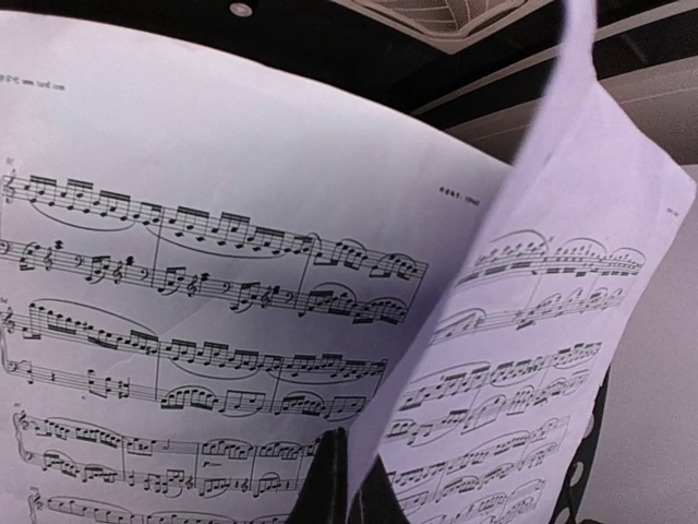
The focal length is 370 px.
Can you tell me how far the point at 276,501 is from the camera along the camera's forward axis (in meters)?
0.148

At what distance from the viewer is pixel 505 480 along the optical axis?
0.556 ft

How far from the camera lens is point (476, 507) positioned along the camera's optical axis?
0.534 ft

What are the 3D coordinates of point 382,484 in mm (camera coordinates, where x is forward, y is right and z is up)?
(66, 7, -47)

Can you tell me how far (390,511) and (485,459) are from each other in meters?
0.127

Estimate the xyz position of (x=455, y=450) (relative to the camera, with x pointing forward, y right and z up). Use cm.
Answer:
(14.4, 4.8, -8.5)

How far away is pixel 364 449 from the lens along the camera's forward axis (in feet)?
0.262

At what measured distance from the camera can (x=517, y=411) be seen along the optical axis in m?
0.156

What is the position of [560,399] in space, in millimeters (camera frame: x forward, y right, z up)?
(168, 115, -76)

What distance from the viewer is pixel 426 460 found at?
0.448 ft

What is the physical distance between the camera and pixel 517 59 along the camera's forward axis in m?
1.840

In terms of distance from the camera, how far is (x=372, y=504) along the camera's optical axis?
0.196 ft

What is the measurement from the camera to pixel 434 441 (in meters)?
0.137
